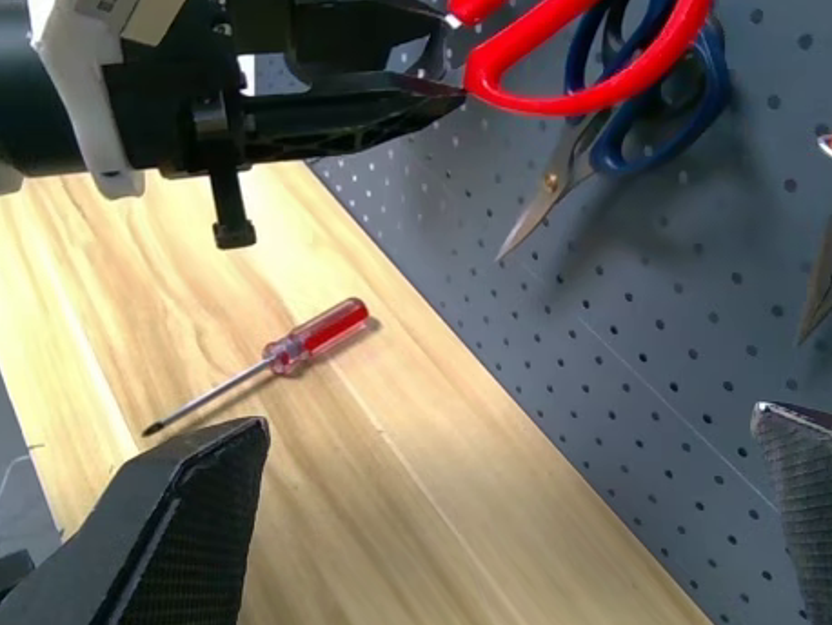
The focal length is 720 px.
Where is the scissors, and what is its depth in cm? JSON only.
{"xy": [589, 151], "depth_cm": 32.3}
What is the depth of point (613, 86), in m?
0.250
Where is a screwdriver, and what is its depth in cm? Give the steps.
Location: (326, 329)
Opposite edges: (144, 435), (365, 309)
Span in pixels = sqrt((365 - 144)^2 + (435 - 309)^2) = 254 px
Physical span ≈ 18.0 cm
Depth = focal length * physical span / span in pixels = 720 * 18.0 / 254 = 51.0 cm
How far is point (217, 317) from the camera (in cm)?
52.4
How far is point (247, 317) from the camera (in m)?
0.529
